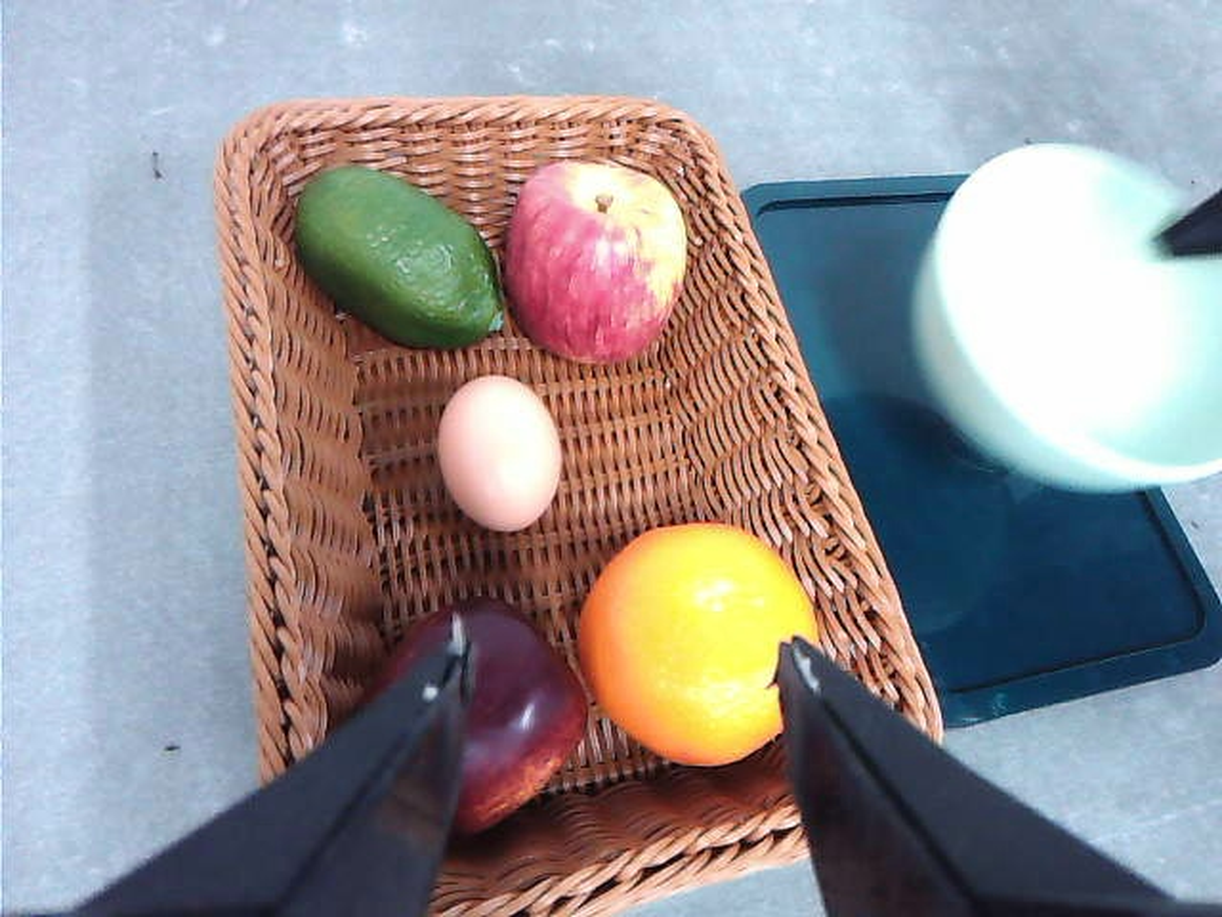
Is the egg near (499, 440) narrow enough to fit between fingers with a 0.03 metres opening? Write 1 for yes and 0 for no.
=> 0
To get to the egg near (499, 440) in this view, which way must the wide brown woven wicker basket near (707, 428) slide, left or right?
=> left
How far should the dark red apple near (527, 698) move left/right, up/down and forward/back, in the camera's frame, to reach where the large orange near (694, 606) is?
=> right 0.048 metres, then up 0.023 metres, then forward 0.019 metres
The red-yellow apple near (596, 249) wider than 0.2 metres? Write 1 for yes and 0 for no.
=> 0
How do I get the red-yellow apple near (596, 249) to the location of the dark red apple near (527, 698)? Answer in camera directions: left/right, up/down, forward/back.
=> left 0.017 metres, then down 0.143 metres, then back 0.064 metres
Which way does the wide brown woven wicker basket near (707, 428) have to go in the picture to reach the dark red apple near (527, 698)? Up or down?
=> down
